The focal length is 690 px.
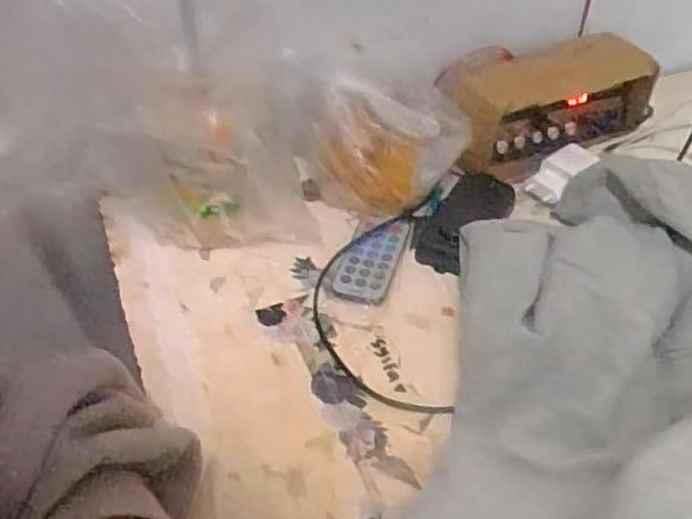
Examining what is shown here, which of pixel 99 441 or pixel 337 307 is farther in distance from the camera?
pixel 337 307

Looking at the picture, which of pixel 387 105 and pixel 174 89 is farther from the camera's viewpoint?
pixel 387 105

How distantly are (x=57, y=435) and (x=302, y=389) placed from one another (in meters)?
0.158

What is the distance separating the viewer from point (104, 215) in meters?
0.538

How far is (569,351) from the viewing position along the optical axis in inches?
15.51

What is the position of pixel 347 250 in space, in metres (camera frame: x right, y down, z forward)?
(0.001, -0.007, 0.508)

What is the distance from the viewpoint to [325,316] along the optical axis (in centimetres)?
47.6

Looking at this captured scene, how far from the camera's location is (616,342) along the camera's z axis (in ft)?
1.294

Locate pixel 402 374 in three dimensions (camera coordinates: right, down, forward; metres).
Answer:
(0.036, 0.073, 0.441)

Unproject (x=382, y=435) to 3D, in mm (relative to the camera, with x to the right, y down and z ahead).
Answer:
(22, 104, 411)

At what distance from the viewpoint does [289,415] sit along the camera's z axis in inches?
16.49

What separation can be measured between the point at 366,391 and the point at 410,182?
174mm

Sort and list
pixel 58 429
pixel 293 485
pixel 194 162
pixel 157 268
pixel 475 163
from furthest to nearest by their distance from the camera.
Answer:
pixel 475 163
pixel 157 268
pixel 194 162
pixel 293 485
pixel 58 429

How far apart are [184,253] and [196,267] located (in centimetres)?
1.6

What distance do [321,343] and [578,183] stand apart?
231mm

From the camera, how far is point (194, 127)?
415 millimetres

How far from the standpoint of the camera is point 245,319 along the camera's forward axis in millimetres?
475

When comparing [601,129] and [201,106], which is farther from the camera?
[601,129]

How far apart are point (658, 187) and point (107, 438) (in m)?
0.380

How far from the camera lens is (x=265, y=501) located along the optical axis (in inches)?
15.05

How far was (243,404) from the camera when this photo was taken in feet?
1.398

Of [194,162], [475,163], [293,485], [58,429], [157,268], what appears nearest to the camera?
[58,429]

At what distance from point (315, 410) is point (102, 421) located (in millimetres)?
135
